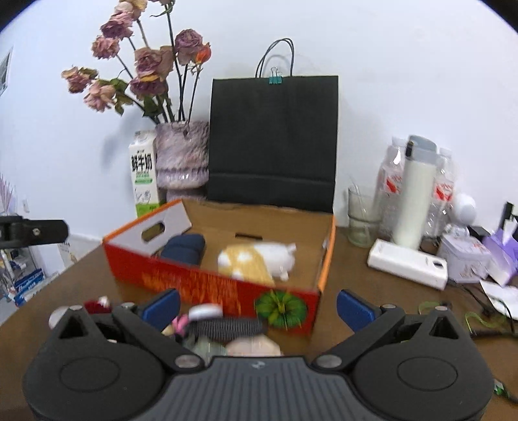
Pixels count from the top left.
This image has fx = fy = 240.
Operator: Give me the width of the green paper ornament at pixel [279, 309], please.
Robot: Close to 5.8 cm.
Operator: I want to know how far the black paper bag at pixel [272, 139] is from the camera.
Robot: Estimated at 43.2 cm.
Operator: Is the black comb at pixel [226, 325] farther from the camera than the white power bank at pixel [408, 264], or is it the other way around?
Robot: The white power bank, by depth.
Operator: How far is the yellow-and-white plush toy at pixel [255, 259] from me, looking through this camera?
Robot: Around 31.4 cm.
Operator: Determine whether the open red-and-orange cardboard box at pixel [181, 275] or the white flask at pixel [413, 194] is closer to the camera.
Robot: That would be the open red-and-orange cardboard box.
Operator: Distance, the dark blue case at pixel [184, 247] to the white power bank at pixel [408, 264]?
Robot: Around 37.8 cm.
